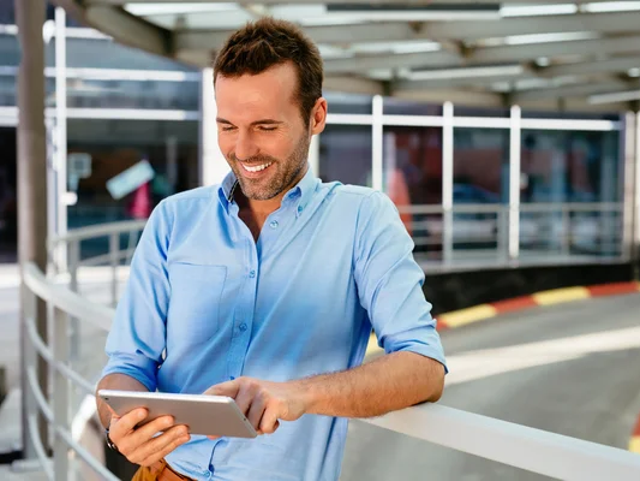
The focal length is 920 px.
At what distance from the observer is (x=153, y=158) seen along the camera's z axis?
12660mm

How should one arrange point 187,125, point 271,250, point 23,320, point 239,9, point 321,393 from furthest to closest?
point 187,125, point 239,9, point 23,320, point 271,250, point 321,393

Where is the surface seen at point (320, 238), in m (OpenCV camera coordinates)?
(0.00, 0.00, 1.53)

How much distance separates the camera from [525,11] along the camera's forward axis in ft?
21.7

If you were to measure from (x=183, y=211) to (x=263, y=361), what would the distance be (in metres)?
0.33

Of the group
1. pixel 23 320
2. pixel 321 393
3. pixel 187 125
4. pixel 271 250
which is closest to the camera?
pixel 321 393

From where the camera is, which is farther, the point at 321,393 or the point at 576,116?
the point at 576,116

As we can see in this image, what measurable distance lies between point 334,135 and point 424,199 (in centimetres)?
165

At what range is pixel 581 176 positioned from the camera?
1411 centimetres

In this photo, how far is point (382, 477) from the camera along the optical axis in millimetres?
4905

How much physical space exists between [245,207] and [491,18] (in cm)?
538

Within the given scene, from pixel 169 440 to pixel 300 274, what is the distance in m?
0.36

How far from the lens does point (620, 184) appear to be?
554 inches

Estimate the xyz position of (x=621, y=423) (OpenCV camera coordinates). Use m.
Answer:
(1.95, 1.19, 5.90)

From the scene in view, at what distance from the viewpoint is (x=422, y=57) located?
343 inches

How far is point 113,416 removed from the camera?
1.40 meters

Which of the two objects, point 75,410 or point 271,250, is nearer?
point 271,250

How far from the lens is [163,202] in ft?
5.44

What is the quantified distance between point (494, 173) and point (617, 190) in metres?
2.06

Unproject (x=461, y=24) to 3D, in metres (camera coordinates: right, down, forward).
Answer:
(1.07, -1.63, 6.92)

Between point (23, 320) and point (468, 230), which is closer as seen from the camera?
point (23, 320)

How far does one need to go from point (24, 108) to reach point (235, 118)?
3.22 m

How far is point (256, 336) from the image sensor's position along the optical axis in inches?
59.8
